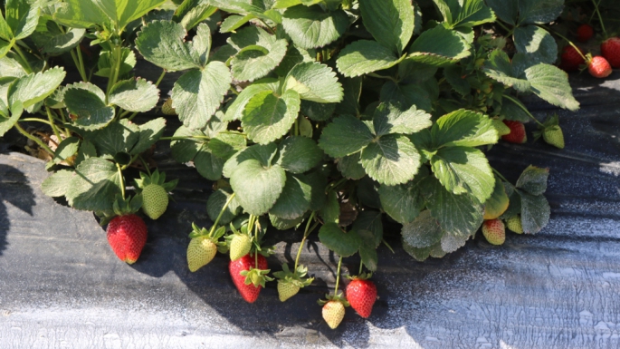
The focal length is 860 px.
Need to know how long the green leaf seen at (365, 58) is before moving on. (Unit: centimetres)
Estimated 5.7 cm.

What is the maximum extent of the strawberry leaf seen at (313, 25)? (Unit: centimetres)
It measures roughly 5.7 cm.

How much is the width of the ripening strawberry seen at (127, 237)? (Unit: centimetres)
Just about 3.6 cm.

